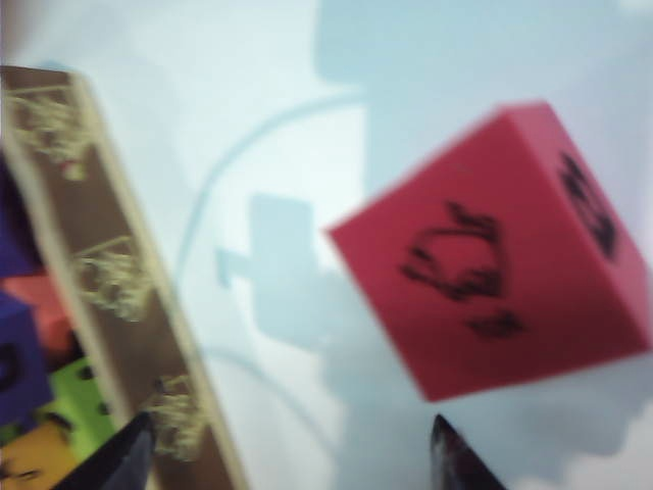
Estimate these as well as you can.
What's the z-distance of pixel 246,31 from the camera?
~16.8 cm
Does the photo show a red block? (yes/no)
Yes
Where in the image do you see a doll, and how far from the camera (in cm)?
Can't see any doll
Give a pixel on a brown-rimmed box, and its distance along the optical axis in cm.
103,287, 21.2 cm
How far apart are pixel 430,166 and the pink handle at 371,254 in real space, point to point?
Can't see any pink handle
